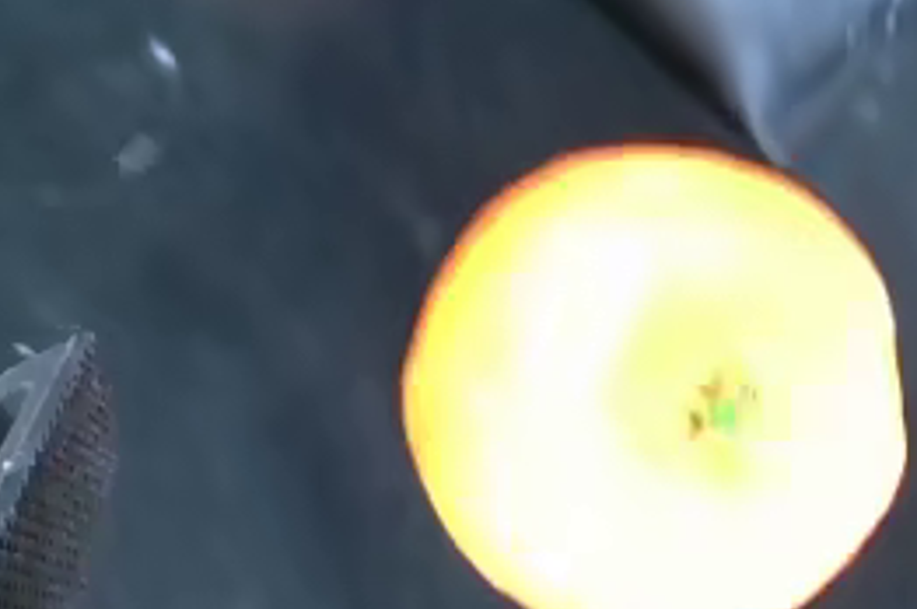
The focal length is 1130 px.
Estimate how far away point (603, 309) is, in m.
0.147
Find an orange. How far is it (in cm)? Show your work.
Location: (652, 418)
Edges: (408, 426), (898, 372)
Size in the image = sqrt((898 - 408)**2 + (426 - 372)**2) = 493 px
True size ~ 7.0 cm
Distance from the camera = focal length * true size / size in the image = 1130 * 7.0 / 493 = 16.0 cm
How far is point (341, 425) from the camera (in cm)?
18.9
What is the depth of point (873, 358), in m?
0.157
